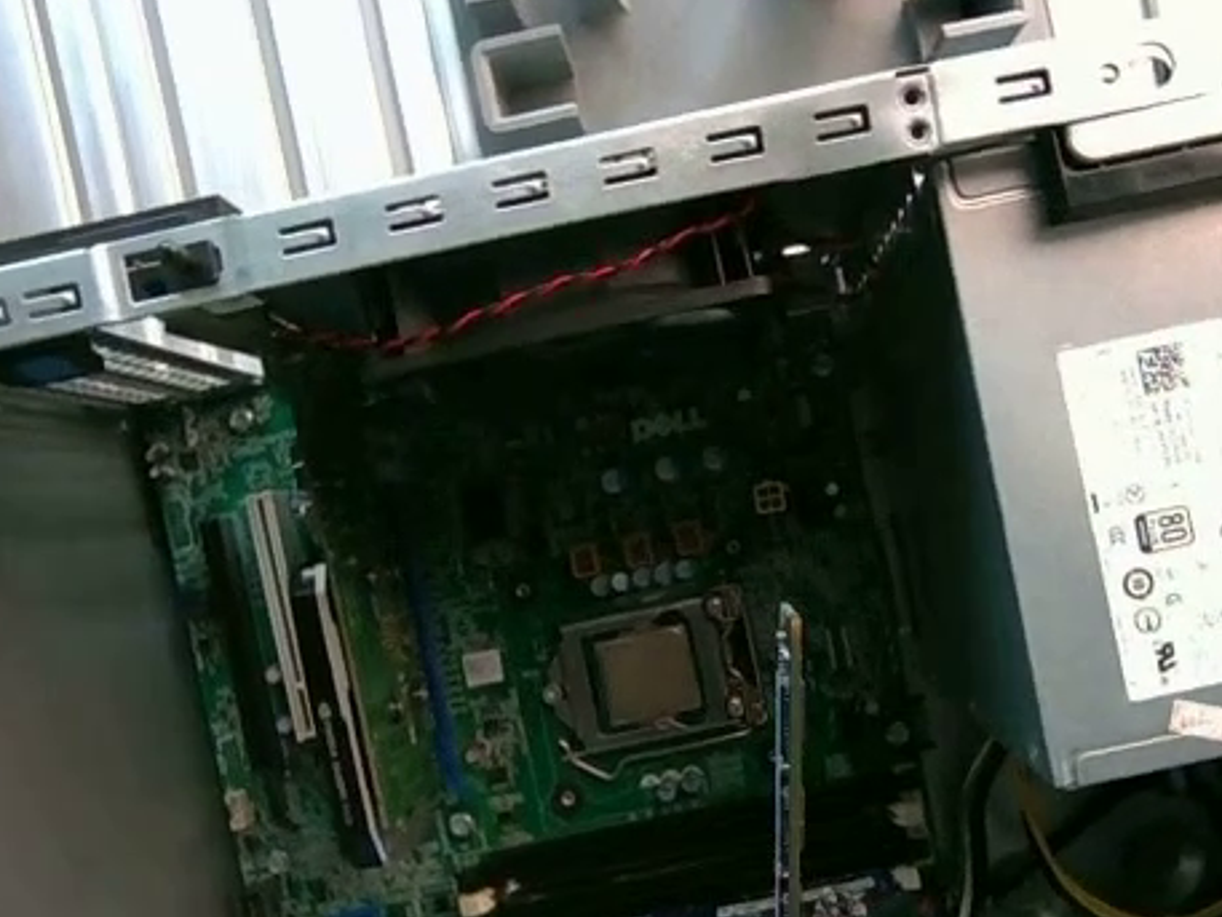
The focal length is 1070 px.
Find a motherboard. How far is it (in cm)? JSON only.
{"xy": [485, 586], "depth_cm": 37.1}
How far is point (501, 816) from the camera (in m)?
0.37
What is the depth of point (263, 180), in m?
0.38
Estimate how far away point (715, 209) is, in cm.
22.3
